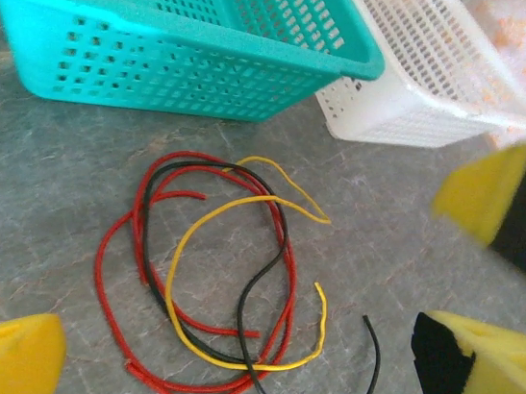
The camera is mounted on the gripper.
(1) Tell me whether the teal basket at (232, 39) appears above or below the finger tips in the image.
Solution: above
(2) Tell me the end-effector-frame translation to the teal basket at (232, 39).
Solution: 3 millimetres left, 58 millimetres up, 137 millimetres forward
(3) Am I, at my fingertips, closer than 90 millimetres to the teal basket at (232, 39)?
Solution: no
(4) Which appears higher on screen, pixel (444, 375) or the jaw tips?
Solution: the jaw tips
